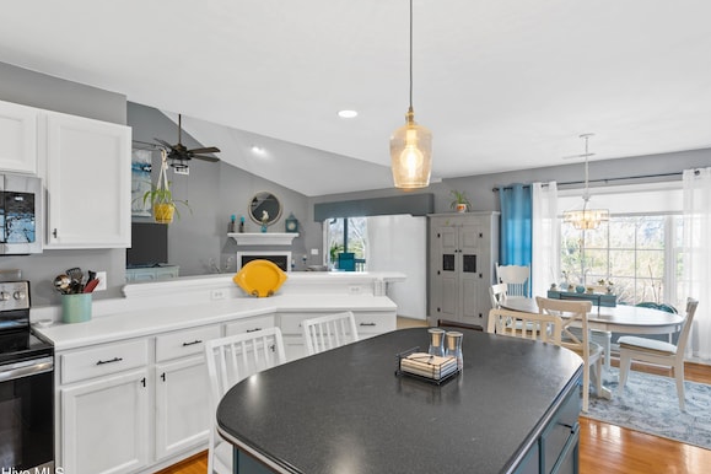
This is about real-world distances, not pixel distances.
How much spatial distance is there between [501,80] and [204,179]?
20.2 ft

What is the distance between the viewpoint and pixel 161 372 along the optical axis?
84.8 inches

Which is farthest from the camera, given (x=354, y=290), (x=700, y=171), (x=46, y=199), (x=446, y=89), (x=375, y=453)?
(x=700, y=171)

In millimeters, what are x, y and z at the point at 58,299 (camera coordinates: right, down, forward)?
(-1831, 382, 2313)

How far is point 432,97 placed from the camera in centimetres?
272

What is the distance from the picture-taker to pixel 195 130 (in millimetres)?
6757

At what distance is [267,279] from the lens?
10.4ft

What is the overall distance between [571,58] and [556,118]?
1165 mm

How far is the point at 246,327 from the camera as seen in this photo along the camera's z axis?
2569 millimetres

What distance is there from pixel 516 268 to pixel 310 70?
4.03 meters

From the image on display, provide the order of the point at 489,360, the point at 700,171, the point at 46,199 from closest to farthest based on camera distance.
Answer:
the point at 489,360
the point at 46,199
the point at 700,171

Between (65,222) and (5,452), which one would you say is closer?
(5,452)

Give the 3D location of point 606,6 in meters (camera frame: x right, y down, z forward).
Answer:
(1.08, -0.99, 1.68)

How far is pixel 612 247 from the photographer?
4961 millimetres

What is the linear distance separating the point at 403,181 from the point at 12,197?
1963 millimetres

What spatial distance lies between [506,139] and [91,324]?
380 cm

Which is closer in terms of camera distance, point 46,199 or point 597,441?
point 46,199

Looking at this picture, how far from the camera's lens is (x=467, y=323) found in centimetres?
572

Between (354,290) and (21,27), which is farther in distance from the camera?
(354,290)

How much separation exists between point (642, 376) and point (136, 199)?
7176 millimetres

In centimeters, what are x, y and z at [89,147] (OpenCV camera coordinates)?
(-160, -53, 226)

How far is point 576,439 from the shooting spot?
164 centimetres

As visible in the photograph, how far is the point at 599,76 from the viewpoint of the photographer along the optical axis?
94.6 inches
